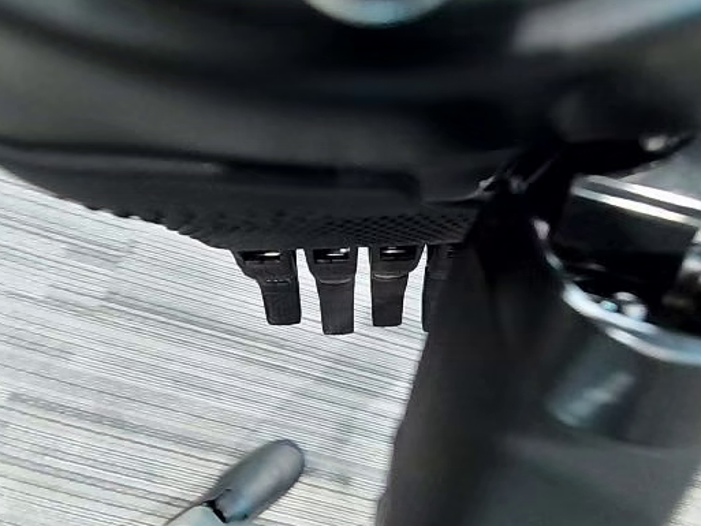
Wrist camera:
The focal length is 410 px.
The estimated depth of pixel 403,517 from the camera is 7.9 cm.
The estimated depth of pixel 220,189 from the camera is 6.5 cm.
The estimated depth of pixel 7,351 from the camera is 59.7 cm.
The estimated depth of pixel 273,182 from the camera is 6.4 cm.
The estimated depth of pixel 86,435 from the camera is 57.9 cm.
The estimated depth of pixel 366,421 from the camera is 58.7 cm.
